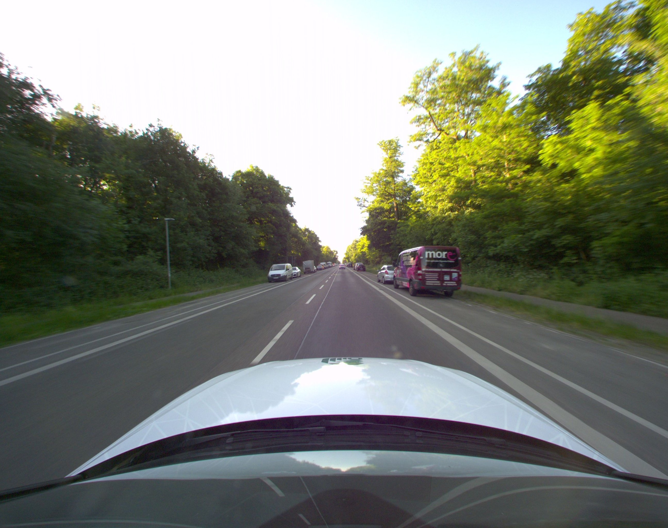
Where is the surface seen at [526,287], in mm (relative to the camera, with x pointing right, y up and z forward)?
(9207, -1212, 12285)

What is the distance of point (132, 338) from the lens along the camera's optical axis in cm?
577

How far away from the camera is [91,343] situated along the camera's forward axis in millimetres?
5499

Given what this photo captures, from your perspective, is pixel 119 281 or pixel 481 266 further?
pixel 481 266

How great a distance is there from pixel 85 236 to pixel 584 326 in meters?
18.1

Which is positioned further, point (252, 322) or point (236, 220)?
point (236, 220)

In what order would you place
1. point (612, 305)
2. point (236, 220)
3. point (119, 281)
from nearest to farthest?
point (612, 305), point (119, 281), point (236, 220)

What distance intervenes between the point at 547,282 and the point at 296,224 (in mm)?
50691

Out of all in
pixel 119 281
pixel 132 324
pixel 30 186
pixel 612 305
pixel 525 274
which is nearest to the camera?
pixel 132 324

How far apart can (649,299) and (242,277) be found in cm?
3246

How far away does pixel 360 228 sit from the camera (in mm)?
49946

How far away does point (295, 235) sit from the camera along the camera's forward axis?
186ft

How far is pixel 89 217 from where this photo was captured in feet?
39.7

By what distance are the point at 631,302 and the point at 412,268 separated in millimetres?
7002

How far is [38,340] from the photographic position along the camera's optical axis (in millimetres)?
6031

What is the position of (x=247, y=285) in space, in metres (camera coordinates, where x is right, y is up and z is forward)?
(-7.86, -2.00, 21.65)

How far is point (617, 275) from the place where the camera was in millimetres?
9324

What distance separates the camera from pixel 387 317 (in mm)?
7012

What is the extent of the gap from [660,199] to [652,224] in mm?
801

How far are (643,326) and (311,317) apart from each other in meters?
7.86

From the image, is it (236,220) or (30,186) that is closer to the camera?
(30,186)

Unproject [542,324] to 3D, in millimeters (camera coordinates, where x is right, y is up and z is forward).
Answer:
(5237, -1560, 6407)

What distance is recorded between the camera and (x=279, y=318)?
7.13 metres
